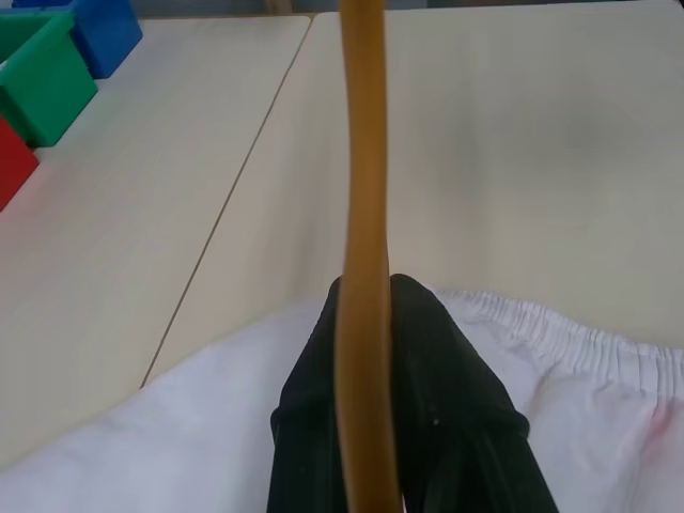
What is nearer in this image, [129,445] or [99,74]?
[129,445]

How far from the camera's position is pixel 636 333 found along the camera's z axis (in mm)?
207

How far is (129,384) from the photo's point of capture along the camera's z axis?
0.803 ft

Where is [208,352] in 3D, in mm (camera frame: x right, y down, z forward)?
(-74, 52, 236)

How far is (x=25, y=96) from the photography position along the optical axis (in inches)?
15.36

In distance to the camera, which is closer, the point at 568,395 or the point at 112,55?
the point at 568,395

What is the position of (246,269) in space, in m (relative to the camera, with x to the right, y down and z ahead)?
(-0.063, 0.007, 0.282)

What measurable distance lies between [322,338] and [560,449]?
0.15 m

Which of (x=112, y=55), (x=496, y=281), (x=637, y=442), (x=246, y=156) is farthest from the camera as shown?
(x=112, y=55)

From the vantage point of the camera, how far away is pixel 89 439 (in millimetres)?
222

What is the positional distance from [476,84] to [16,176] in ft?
1.39

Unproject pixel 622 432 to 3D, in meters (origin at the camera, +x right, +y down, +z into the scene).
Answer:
(0.115, 0.071, 0.171)

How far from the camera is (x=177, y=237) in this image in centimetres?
31.3

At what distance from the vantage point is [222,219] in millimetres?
316

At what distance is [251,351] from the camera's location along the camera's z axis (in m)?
0.23

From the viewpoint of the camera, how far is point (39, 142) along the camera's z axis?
0.42m

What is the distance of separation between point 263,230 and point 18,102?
11.18 inches

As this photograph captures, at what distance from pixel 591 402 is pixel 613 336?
1.54 inches

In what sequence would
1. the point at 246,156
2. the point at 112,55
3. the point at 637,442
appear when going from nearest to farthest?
the point at 637,442 → the point at 246,156 → the point at 112,55

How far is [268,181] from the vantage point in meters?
0.33

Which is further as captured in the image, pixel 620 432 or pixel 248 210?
pixel 248 210

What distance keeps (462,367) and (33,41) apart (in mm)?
513

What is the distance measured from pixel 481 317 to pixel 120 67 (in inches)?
20.45
